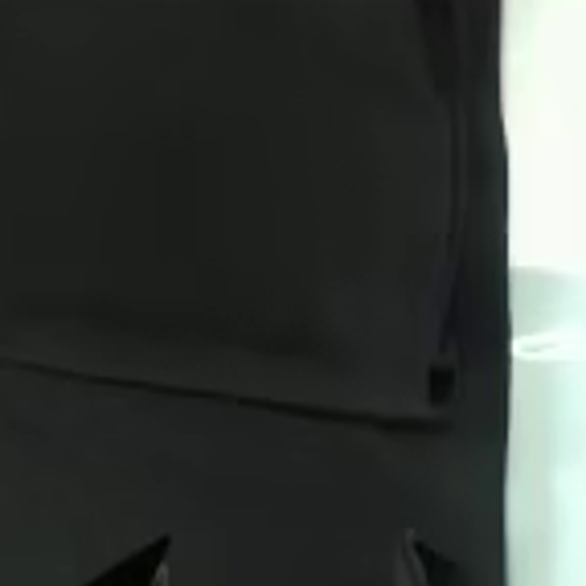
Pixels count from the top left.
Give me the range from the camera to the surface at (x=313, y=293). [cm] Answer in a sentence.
The depth of the surface at (x=313, y=293) is 26.5 centimeters.
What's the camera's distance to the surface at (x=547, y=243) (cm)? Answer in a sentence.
The camera sees the surface at (x=547, y=243) at a depth of 22.9 centimeters.
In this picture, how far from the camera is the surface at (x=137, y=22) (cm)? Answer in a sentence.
The camera sees the surface at (x=137, y=22) at a depth of 26.0 centimeters.
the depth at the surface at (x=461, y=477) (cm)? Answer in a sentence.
The distance between the camera and the surface at (x=461, y=477) comes out to 26.8 centimeters.
